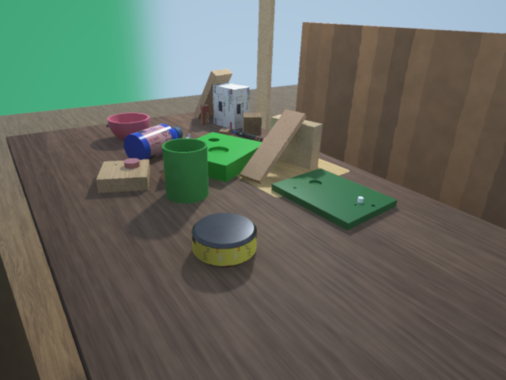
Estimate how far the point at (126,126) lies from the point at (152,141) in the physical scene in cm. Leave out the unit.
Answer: 13
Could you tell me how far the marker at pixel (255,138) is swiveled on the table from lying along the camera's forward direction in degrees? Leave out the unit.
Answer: 49
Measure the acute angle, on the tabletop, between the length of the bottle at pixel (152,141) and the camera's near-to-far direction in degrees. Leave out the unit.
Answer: 29
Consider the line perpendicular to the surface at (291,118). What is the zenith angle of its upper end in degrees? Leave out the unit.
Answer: 36
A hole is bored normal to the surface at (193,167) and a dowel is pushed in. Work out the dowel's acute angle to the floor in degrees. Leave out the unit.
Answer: 0
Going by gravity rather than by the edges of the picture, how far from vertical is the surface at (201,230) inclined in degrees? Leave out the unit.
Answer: 90
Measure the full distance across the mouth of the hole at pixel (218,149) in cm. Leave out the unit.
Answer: 4
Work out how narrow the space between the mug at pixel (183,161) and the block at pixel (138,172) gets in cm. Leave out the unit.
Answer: 4
